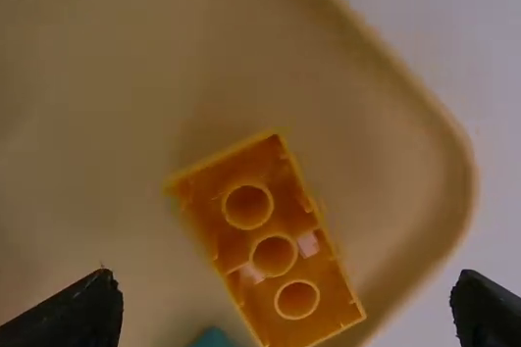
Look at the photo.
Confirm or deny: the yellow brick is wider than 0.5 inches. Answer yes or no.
yes
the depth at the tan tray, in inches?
4.8
